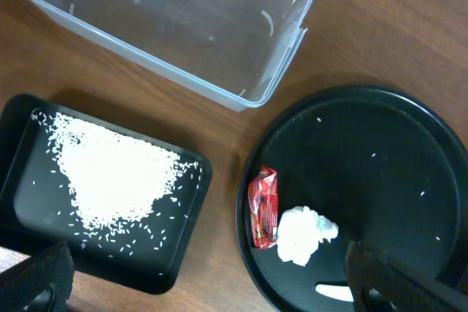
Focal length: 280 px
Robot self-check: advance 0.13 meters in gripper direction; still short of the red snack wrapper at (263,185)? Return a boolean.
True
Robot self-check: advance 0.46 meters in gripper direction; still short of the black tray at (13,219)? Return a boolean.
False
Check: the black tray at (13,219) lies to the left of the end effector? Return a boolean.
True
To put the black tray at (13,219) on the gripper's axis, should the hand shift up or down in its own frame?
Down.
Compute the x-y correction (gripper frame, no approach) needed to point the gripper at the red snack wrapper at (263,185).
Right by 0.071 meters / down by 0.132 meters.
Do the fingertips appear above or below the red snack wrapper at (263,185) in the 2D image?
Below.
